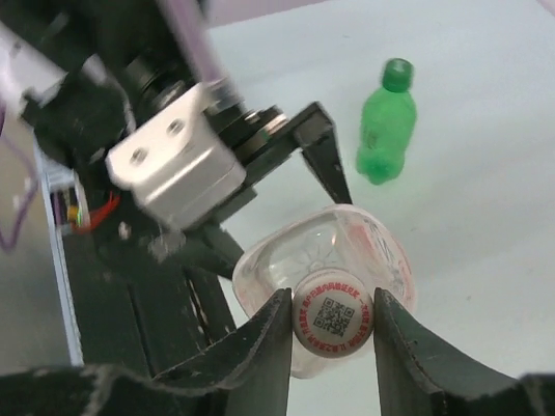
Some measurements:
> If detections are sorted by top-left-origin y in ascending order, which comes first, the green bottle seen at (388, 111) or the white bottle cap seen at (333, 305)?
the green bottle
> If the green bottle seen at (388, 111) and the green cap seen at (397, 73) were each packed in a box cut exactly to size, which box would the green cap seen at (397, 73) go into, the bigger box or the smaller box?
the smaller box
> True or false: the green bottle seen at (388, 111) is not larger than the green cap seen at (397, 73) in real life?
false
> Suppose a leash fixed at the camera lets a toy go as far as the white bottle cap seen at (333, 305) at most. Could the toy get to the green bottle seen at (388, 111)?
no
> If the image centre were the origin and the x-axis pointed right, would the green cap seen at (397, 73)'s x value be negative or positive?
positive
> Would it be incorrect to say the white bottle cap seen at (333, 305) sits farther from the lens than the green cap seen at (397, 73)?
yes
